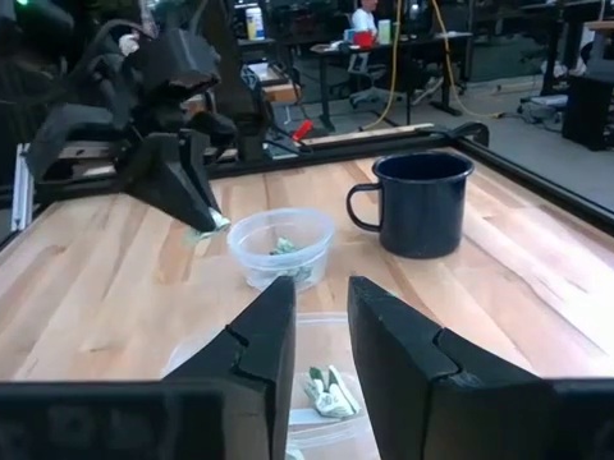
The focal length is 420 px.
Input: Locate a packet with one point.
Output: <219, 222>
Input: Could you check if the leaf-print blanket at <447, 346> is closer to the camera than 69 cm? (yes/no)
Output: The camera can't see the leaf-print blanket from here.
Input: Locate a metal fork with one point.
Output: I can't spot any metal fork.
